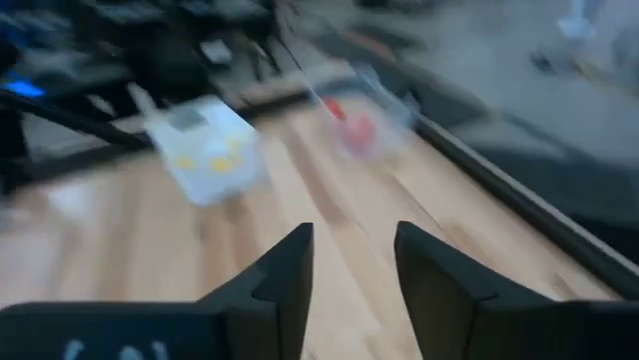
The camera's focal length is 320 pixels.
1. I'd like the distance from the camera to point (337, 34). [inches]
Approx. 149.1 in.
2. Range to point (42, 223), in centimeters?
Approx. 52.1 cm.
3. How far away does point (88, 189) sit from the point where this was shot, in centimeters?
Approx. 58.1 cm.
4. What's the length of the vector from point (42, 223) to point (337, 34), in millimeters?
Approx. 3787 mm.
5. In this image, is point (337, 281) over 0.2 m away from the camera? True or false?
True.
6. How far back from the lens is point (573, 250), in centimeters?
Approx. 35.2 cm.
